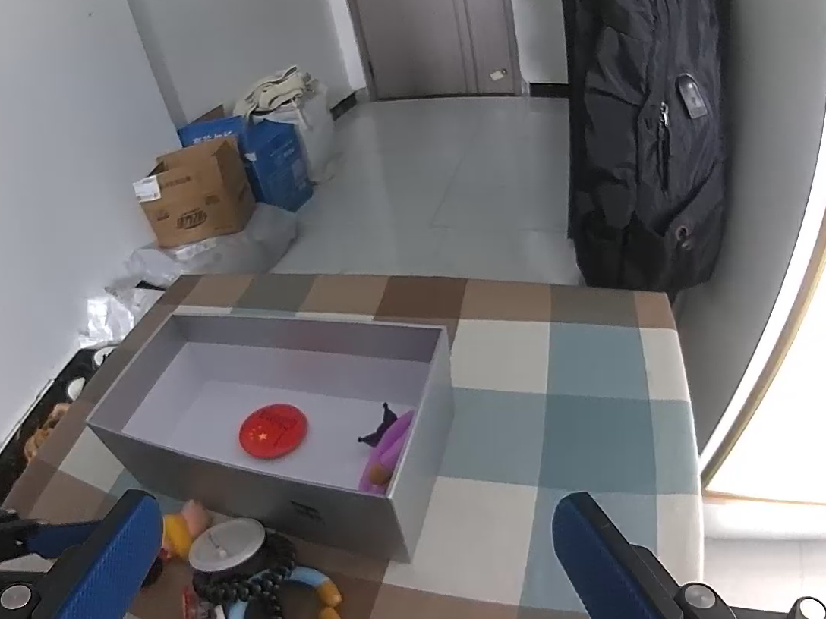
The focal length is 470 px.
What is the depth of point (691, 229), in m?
0.35
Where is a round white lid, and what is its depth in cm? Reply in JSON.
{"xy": [231, 542], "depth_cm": 21.4}
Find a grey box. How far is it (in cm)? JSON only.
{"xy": [172, 415], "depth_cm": 29.6}
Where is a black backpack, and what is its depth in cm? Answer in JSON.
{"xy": [649, 145], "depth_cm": 33.3}
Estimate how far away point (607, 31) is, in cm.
28.7
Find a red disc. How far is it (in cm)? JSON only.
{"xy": [273, 428], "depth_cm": 27.5}
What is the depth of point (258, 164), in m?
1.25
